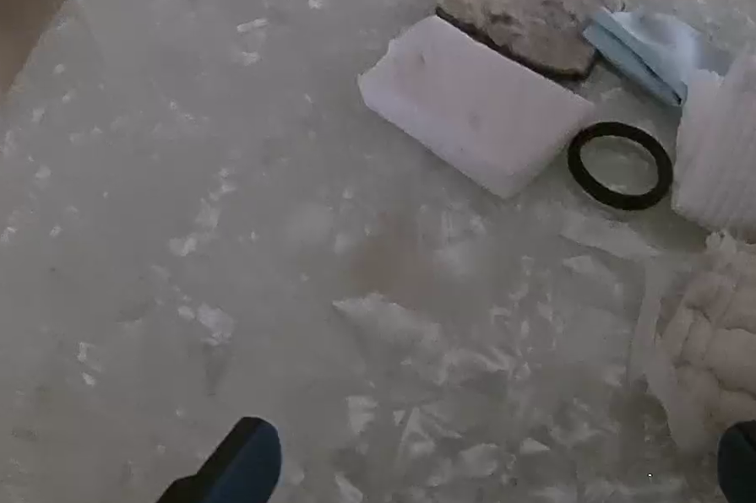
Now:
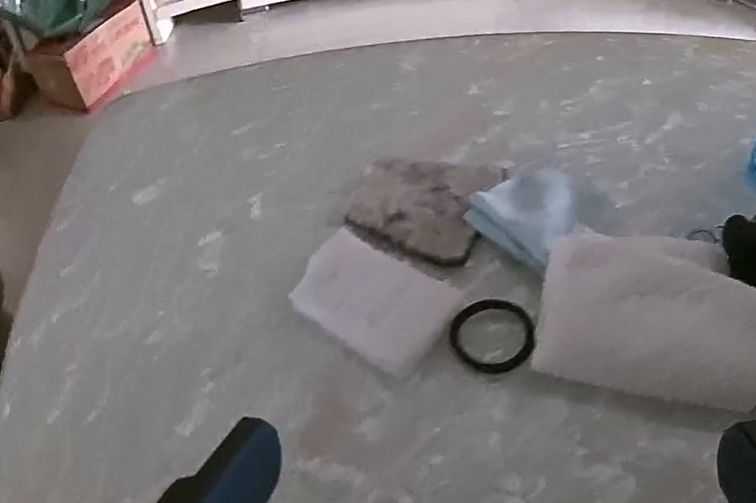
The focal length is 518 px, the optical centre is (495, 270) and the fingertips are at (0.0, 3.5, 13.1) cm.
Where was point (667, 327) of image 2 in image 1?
out of view
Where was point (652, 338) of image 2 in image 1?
out of view
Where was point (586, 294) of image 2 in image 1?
[751, 127]
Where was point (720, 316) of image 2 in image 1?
out of view
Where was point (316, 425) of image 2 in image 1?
[376, 250]
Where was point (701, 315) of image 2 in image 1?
out of view
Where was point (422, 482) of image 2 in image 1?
[524, 339]
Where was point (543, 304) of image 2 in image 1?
[683, 140]
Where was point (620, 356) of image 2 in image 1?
out of view
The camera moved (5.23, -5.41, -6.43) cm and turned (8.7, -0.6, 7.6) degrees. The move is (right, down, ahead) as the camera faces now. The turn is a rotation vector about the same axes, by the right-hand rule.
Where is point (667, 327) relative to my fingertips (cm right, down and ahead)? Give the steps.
Same point in image 1: out of view, so can't triangulate
Estimated depth ≈ 25.3 cm
Right of the camera ≈ 8.8 cm
Down from the camera ≈ 2.9 cm
From the fingertips = (right, down, depth) - fingertips = (8.8, 2.9, 25.3) - (0.0, 3.5, 13.1) = (8.8, -0.6, 12.2) cm
Would closing now pinch that exact spot? no
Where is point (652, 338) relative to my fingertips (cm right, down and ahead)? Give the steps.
Same point in image 1: out of view, so can't triangulate
Estimated depth ≈ 25.3 cm
Right of the camera ≈ 8.0 cm
Down from the camera ≈ 3.5 cm
From the fingertips = (right, down, depth) - fingertips = (8.0, 3.5, 25.3) - (0.0, 3.5, 13.1) = (8.0, 0.0, 12.2) cm
Would closing now pinch that exact spot? no
